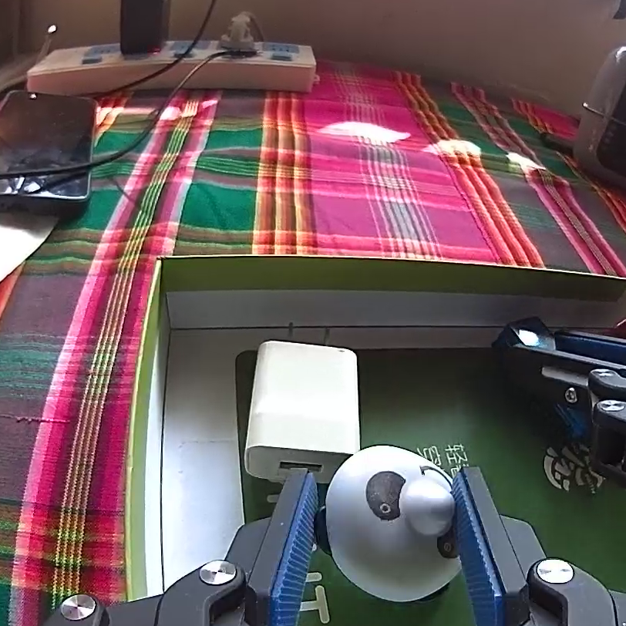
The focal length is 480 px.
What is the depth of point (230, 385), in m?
0.158
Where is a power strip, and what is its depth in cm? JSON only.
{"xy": [174, 67], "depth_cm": 30.3}
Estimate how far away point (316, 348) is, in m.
0.152
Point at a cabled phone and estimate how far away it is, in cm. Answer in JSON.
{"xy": [28, 156], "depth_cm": 18.9}
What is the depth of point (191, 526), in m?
0.124
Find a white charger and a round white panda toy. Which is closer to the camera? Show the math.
White charger: at (305, 406), depth ≈ 13.7 cm
Round white panda toy: at (382, 549), depth ≈ 11.1 cm
Comparison: 11.1 < 13.7
Answer: round white panda toy
